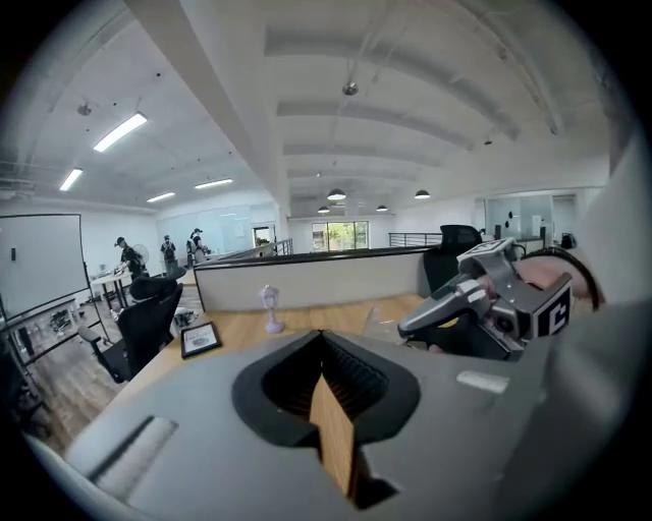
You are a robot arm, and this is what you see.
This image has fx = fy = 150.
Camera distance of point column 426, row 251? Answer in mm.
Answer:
839 mm
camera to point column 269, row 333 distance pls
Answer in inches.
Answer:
22.1 in
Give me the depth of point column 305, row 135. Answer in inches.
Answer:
133.2 in
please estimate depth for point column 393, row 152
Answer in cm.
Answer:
420.9 cm
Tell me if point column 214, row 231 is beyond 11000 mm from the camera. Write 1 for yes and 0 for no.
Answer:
0
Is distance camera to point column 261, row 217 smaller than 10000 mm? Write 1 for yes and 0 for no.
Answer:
1
